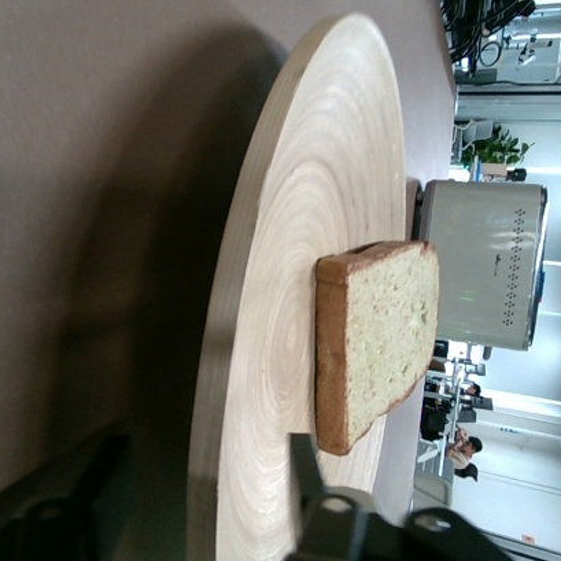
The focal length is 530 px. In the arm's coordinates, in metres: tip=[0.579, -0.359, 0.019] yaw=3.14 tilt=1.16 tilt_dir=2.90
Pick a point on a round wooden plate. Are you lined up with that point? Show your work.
Round wooden plate: at (320, 185)
Where the gripper would land if lowered straight down: (145, 443)
Gap right in the picture ≈ 0.139 m
Gap up in the picture ≈ 0.063 m
Picture right, in the arm's axes = (cos(yaw), sin(yaw)) = (cos(3.14), sin(3.14)) = (-1.000, 0.002)
Picture up, in the arm's axes = (-sin(yaw), cos(yaw)) = (-0.002, -1.000)
Move = gap right × picture right + gap up × picture up = 0.139 × (-1.000, 0.002) + 0.063 × (-0.002, -1.000) = (-0.139, -0.063) m
New position = tip + move = (0.579, -0.359) + (-0.139, -0.063) = (0.440, -0.422) m
Distance to move = √((-0.139)² + (-0.063)²) = 0.153 m
Lined up (within 0.02 m)? 0.153 ≥ 0.02, so no
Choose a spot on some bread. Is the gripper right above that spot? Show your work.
Bread: at (379, 290)
Where the gripper would land if lowered straight down: (145, 443)
Gap right in the picture ≈ 0.184 m
Gap up in the picture ≈ -0.005 m (measured in the arm's xy plane; from this camera angle, the point appears above the landing spot)
Picture right, in the arm's axes = (cos(yaw), sin(yaw)) = (cos(3.14), sin(3.14)) = (-1.000, 0.002)
Picture up, in the arm's axes = (-sin(yaw), cos(yaw)) = (-0.002, -1.000)
Move = gap right × picture right + gap up × picture up = 0.184 × (-1.000, 0.002) + (-0.005) × (-0.002, -1.000) = (-0.184, 0.005) m
New position = tip + move = (0.579, -0.359) + (-0.184, 0.005) = (0.395, -0.354) m
Distance to move = √((-0.184)² + 0.005²) = 0.184 m
Lined up (within 0.02 m)? 0.184 ≥ 0.02, so no
